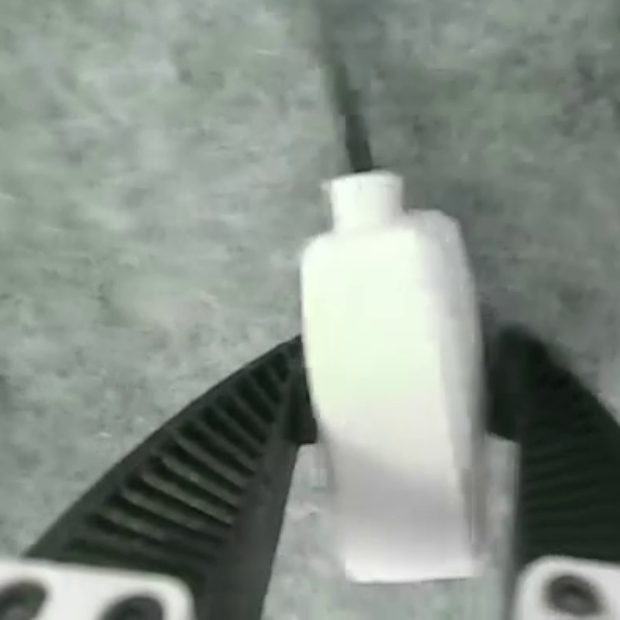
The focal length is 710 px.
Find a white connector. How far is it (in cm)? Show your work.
Position in the image: (393, 344)
Edges: (309, 379), (480, 373)
Size in the image = √((480 - 309)² + (379 - 373)²) = 171 px
Physical size ≈ 2.7 cm
Distance from the camera = focal length · physical size / size in the image = 710 · 2.7 / 171 = 11.2 cm
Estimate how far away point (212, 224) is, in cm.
14.4
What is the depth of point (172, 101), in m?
0.141
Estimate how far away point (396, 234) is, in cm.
11.1
